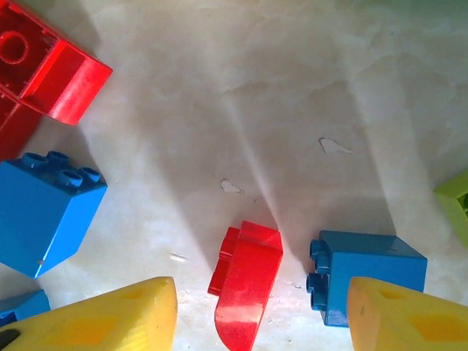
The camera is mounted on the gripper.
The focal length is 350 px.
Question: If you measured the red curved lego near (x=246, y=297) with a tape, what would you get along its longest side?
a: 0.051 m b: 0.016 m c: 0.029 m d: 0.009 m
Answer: a

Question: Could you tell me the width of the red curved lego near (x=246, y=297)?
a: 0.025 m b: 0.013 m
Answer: a

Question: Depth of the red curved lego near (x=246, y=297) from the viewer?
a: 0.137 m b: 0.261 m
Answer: a

